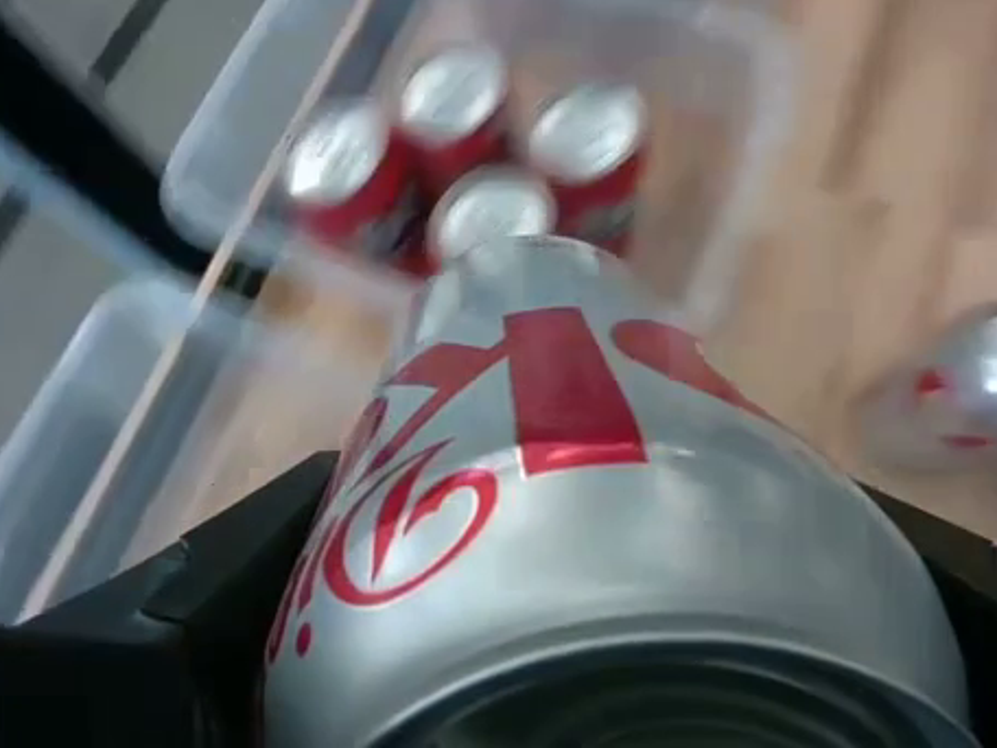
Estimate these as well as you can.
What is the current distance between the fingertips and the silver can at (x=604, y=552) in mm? 48 mm
